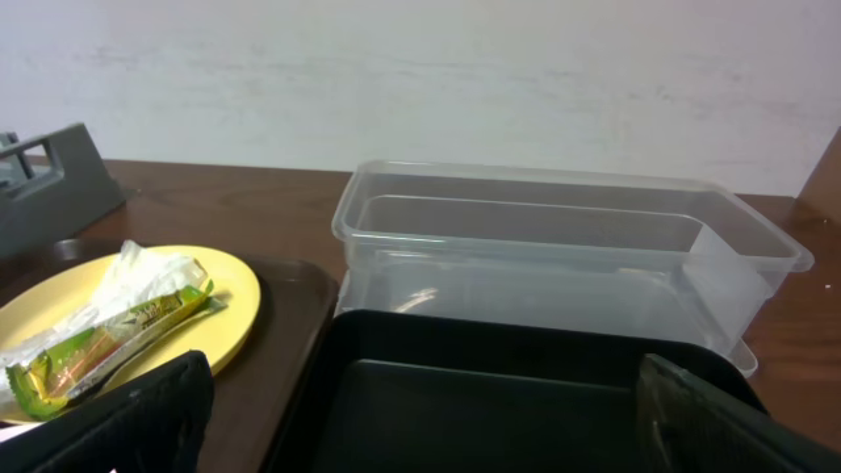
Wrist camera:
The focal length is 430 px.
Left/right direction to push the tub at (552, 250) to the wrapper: left.
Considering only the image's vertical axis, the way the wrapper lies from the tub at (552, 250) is down.
